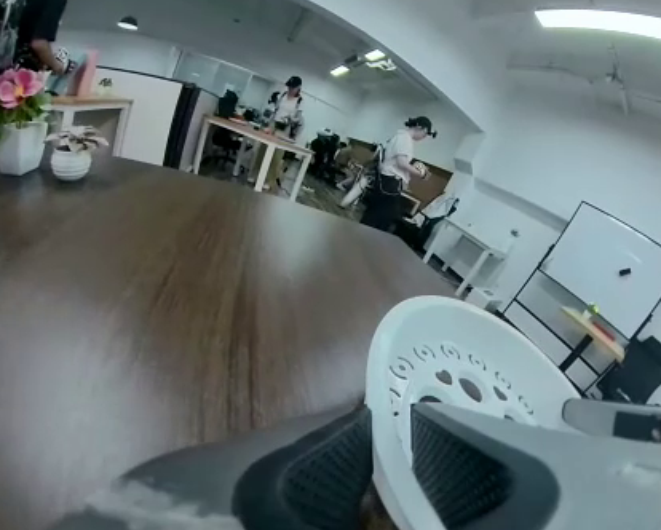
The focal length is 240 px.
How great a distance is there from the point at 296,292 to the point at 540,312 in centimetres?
281.4

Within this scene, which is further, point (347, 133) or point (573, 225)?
point (347, 133)

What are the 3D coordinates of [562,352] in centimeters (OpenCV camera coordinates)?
(231.1, 87.0, 162.1)

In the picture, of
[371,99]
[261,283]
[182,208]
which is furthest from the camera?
[371,99]

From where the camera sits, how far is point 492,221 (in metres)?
2.685

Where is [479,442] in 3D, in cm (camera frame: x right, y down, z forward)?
(4.5, 5.8, 5.5)

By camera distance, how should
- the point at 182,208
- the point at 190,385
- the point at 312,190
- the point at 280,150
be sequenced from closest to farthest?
the point at 190,385 < the point at 182,208 < the point at 280,150 < the point at 312,190

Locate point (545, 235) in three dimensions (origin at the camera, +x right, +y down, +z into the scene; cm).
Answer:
(235.5, -38.9, 201.6)

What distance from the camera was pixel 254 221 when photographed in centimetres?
38.3

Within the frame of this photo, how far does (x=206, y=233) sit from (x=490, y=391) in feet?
1.141

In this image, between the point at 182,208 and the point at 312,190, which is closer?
the point at 182,208

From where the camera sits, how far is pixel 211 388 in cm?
13.9

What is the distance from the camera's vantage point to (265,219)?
1.334 ft

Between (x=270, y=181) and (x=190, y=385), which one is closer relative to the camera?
(x=190, y=385)

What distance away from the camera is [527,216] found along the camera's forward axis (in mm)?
2247

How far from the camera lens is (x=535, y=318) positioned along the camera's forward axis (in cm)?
193.8

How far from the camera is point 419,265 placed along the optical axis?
0.512m

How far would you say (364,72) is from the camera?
511.4 cm

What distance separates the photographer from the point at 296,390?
0.158 metres

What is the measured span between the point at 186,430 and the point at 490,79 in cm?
404.0

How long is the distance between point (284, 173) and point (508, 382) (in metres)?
4.713

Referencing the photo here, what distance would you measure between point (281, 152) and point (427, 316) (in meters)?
3.593

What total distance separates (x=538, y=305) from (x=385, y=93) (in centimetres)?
609.0
